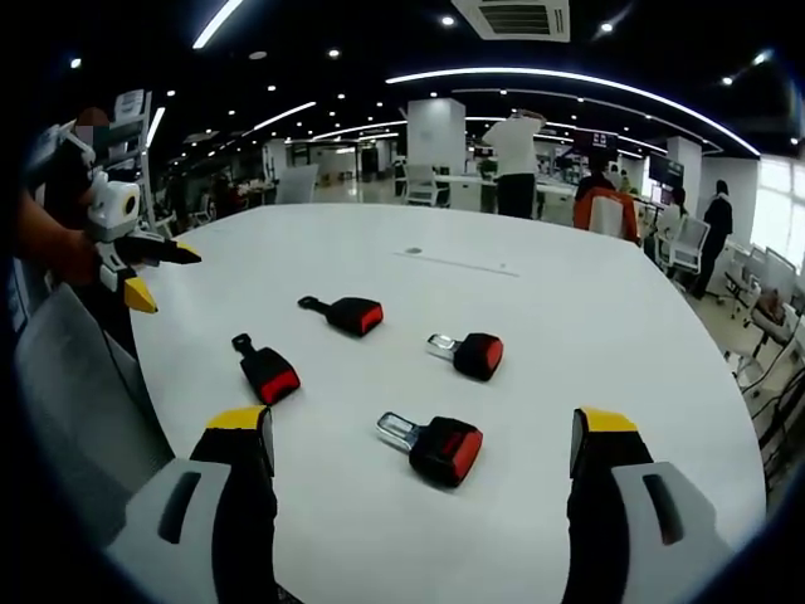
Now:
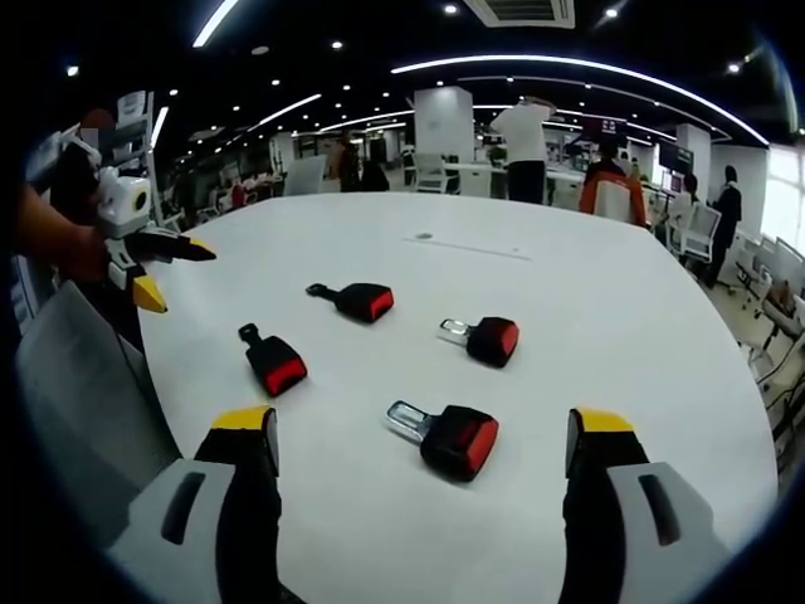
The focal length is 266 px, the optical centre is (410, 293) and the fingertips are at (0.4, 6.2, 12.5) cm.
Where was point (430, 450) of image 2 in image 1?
[418, 458]
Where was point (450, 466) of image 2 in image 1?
[437, 473]
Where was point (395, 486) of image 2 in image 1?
[384, 493]
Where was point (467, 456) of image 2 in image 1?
[452, 464]
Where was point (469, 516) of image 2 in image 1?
[455, 522]
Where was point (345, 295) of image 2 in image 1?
[336, 308]
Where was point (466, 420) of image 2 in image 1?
[451, 431]
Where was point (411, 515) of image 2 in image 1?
[401, 519]
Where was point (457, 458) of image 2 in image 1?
[443, 466]
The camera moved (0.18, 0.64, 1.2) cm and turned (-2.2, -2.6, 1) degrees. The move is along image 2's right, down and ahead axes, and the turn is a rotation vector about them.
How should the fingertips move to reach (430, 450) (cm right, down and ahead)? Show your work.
Same point in image 1: (418, 458)
Lens distortion: too large to triangulate
Depth by eye ≈ 17.1 cm
Right of the camera ≈ 1.5 cm
Down from the camera ≈ 11.5 cm
Offset = (right, down, depth) - fingertips = (1.5, 11.5, 17.1) - (0.4, 6.2, 12.5) = (1.1, 5.3, 4.6) cm
Between the fingers? no
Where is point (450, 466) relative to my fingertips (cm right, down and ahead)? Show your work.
Same point in image 1: (437, 473)
Lens distortion: too large to triangulate
Depth by eye ≈ 16.2 cm
Right of the camera ≈ 2.9 cm
Down from the camera ≈ 12.5 cm
Offset = (right, down, depth) - fingertips = (2.9, 12.5, 16.2) - (0.4, 6.2, 12.5) = (2.5, 6.3, 3.7) cm
Between the fingers? no
